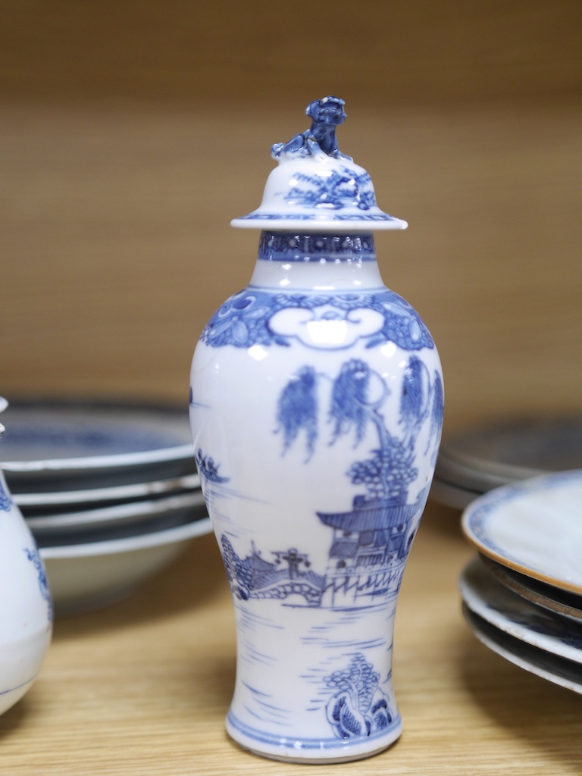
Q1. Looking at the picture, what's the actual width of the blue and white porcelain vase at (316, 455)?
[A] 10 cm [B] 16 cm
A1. A

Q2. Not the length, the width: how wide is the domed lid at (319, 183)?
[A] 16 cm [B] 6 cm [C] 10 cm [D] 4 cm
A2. B

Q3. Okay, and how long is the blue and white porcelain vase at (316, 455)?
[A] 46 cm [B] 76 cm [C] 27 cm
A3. C

